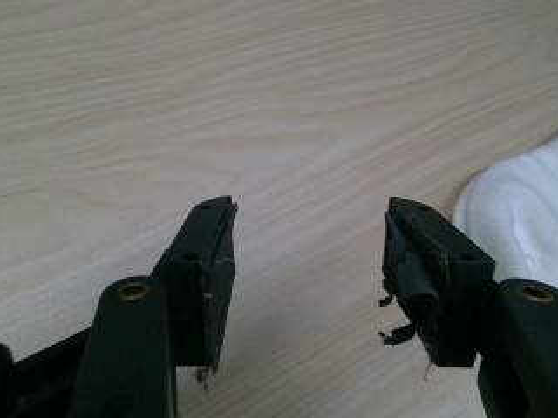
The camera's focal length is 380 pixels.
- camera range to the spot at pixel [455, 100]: 22.6 cm
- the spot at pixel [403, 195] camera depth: 17.7 cm
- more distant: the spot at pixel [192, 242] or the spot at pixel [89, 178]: the spot at pixel [89, 178]
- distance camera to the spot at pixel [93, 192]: 14.7 cm
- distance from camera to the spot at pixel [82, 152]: 15.6 cm
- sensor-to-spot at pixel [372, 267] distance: 15.3 cm
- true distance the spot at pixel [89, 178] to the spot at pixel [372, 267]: 11.9 cm
